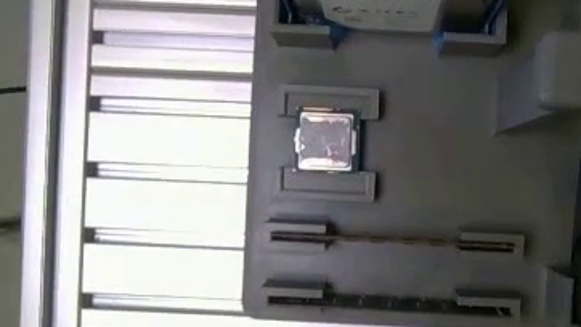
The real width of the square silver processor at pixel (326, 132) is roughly 3.5cm.
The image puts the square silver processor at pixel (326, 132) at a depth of 35.7cm.
